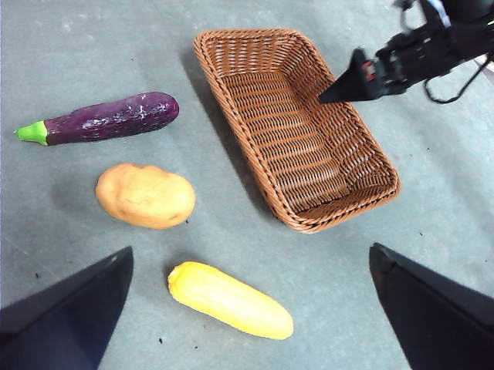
What's the approach-axis offset to the basket at (x=297, y=127) from the fingertips? (in cm) No need to be exact. 40
How far to the left or right of where the gripper is pointing is the basket at (x=297, y=127)? (in cm) No need to be exact. Count left as positive. -7
